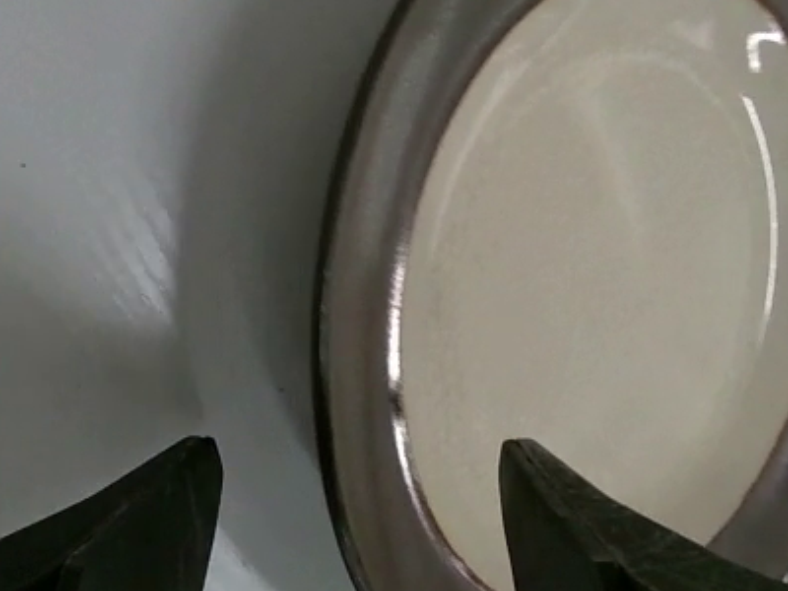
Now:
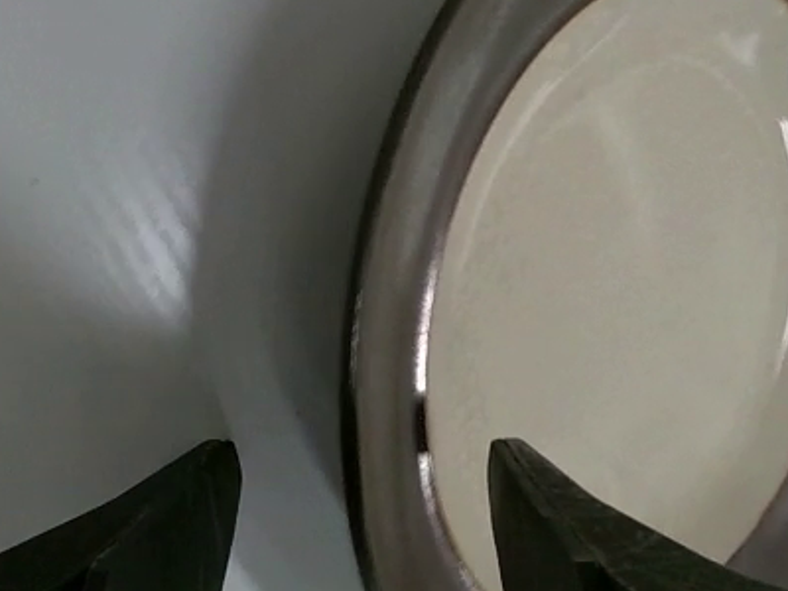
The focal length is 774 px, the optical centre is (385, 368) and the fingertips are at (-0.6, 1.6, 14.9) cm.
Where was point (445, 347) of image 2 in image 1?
[419, 324]
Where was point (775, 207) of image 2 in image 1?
[747, 192]
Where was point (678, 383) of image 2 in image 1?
[655, 367]
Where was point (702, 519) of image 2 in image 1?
[684, 501]
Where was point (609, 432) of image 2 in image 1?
[589, 412]
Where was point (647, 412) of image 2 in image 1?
[624, 395]
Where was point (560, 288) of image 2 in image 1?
[530, 272]
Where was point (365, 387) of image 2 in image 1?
[335, 357]
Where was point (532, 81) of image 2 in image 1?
[494, 69]
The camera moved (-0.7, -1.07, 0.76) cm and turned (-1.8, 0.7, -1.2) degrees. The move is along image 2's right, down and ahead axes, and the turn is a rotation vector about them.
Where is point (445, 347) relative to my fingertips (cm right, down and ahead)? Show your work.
In image 1: (419, 324)
Lens distortion: small
With the camera's turn undone = (419, 324) rotated by (1.8, -0.7, 1.2) degrees = (411, 300)
Disparity in y = 300 - 347 = -47 px
Pixels from centre = 300 - 368 = -68 px
Depth = (focal length × move down - pixels from centre × move ahead) / disparity = (774 × (-1.07) - (-68) × 0.76) / (-47) = (-828.18 - (-51.68)) / (-47) = -776.5 / (-47) = 16.5 cm
Right of the camera = (x - centre x) × depth / focal length = (445 - 385) × 16.5 / 774 = 1.3 cm
Down from the camera = (y - centre y) × depth / focal length = (347 - 368) × 16.5 / 774 = -0.4 cm
Offset = (right, down, depth) - fingertips = (1.3, -0.4, 16.5) - (-0.6, 1.6, 14.9) = (1.9, -2.0, 1.6) cm
If I closed now, would that point be between the fingertips? no
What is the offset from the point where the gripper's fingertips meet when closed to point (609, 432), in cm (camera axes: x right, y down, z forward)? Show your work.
In image 1: (589, 412)
Lens distortion: small
With the camera's turn undone = (589, 412) rotated by (1.8, -0.7, 1.2) degrees = (578, 392)
Disparity in y = 392 - 432 = -40 px
Pixels from centre = 392 - 368 = 24 px
Depth = (focal length × move down - pixels from centre × move ahead) / disparity = (774 × (-1.07) - 24 × 0.76) / (-40) = (-828.18 - 18.24) / (-40) = -846.42 / (-40) = 21.2 cm
Right of the camera = (x - centre x) × depth / focal length = (609 - 385) × 21.2 / 774 = 6.1 cm
Down from the camera = (y - centre y) × depth / focal length = (432 - 368) × 21.2 / 774 = 1.8 cm
Offset = (right, down, depth) - fingertips = (6.1, 1.8, 21.2) - (-0.6, 1.6, 14.9) = (6.7, 0.2, 6.3) cm
If I closed now, would that point be between the fingertips? no
